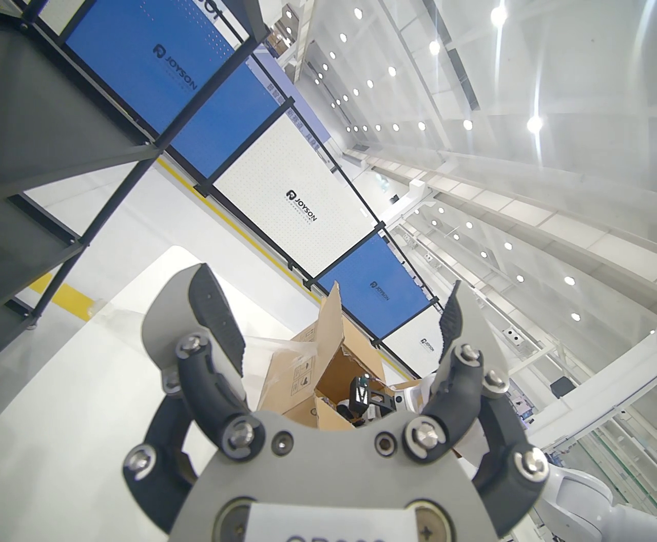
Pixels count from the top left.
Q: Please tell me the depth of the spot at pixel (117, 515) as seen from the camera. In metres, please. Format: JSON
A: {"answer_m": 0.243}
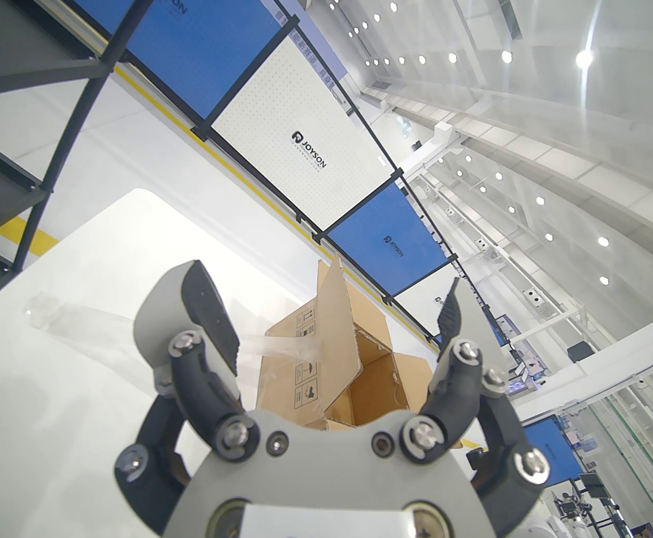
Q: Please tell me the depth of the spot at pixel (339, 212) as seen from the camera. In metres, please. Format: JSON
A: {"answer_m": 2.691}
